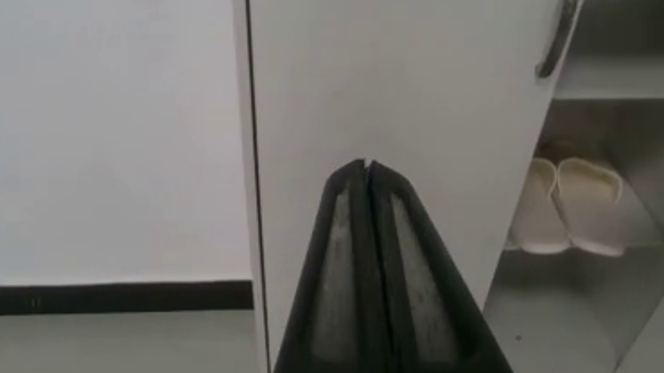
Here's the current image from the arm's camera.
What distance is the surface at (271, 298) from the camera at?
approx. 0.62 m
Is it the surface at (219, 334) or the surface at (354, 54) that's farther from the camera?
the surface at (219, 334)
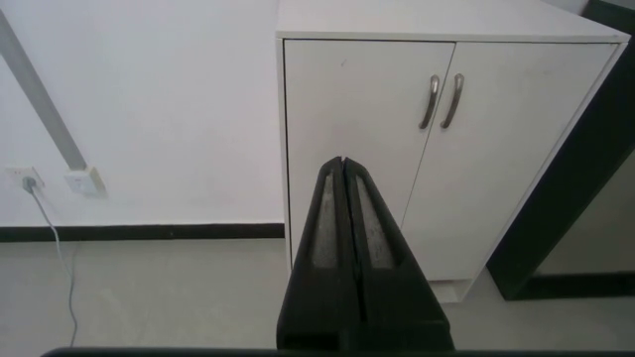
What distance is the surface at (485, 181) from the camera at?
approx. 0.67 m
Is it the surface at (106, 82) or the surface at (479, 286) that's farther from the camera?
the surface at (479, 286)
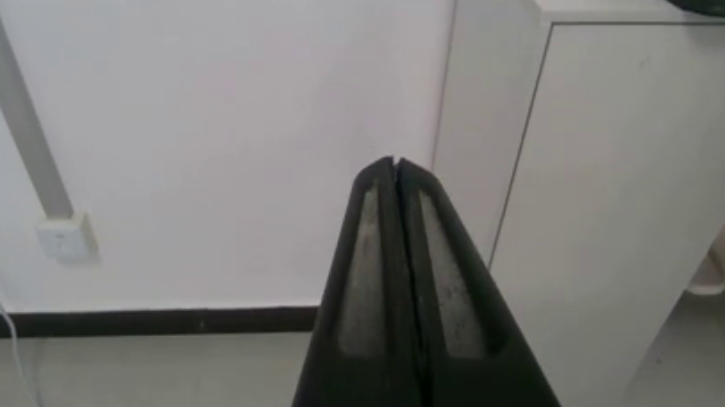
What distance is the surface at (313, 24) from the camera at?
approx. 0.76 m
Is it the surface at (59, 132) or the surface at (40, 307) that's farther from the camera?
the surface at (40, 307)
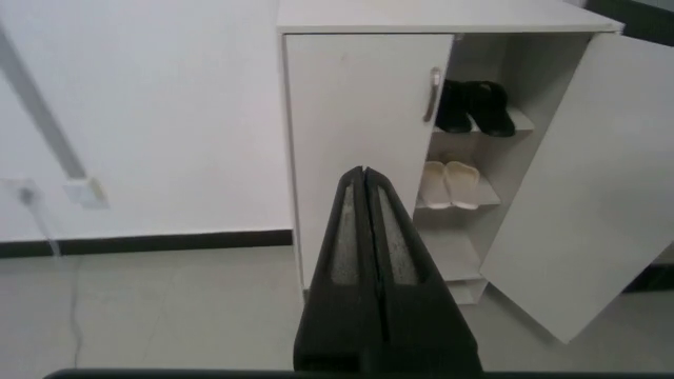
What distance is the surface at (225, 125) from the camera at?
approx. 0.90 m
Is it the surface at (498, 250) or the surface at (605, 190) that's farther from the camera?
the surface at (498, 250)
